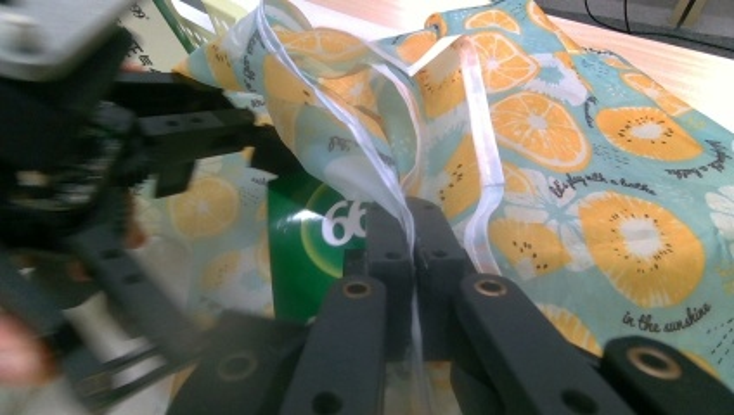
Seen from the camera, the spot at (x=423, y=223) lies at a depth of 3.7 inches.
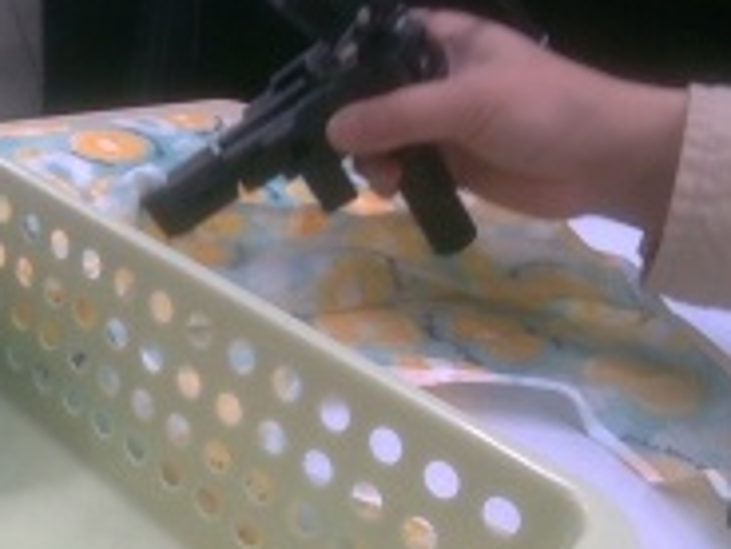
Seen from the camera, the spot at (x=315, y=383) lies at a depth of 8.1 inches.
